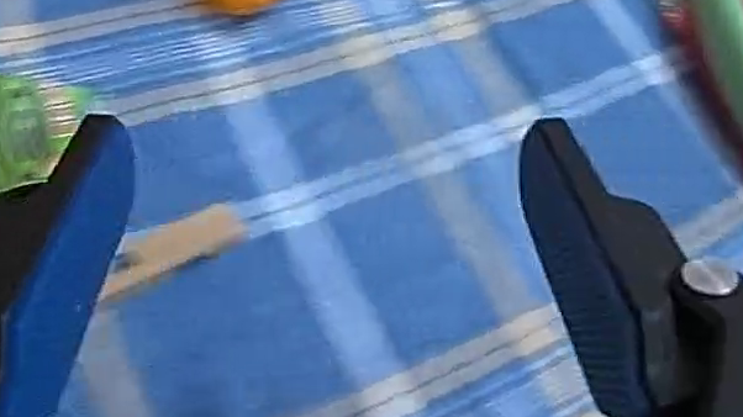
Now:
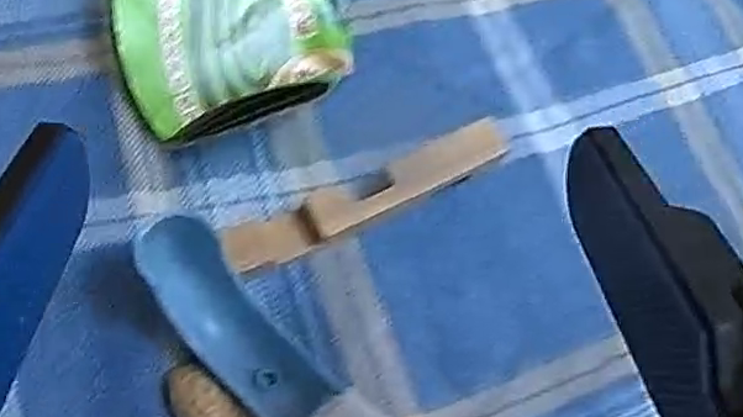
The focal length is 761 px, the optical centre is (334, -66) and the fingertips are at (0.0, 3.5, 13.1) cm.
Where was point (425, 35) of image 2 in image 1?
[180, 126]
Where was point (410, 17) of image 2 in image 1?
[167, 111]
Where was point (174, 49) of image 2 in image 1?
out of view
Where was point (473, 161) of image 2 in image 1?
[212, 241]
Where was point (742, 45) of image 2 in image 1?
[507, 110]
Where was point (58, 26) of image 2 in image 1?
out of view
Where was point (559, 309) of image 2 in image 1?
[297, 372]
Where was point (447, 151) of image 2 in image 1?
[186, 233]
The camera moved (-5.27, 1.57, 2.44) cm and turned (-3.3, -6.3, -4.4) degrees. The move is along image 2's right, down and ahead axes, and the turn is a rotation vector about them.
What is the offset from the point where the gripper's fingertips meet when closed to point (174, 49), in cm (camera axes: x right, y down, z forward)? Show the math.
In image 1: out of view, so can't triangulate
Estimated depth ~ 18.8 cm
Right of the camera = (x - centre x) * depth / focal length = (174 - 334) * 18.8 / 761 = -4.0 cm
Down from the camera = (y - centre y) * depth / focal length = (49 - (-66)) * 18.8 / 761 = 2.8 cm
Offset = (right, down, depth) - fingertips = (-4.0, 2.8, 18.8) - (0.0, 3.5, 13.1) = (-4.0, -0.7, 5.7) cm
If I closed now, would that point be between the fingertips? no
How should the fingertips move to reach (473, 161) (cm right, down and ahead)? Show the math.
In image 1: (212, 241)
Lens distortion: too large to triangulate
Estimated depth ~ 17.8 cm
Right of the camera ~ 3.4 cm
Down from the camera ~ 5.5 cm
Offset = (right, down, depth) - fingertips = (3.4, 5.5, 17.8) - (0.0, 3.5, 13.1) = (3.4, 2.0, 4.7) cm
If I closed now, would that point be between the fingertips? no
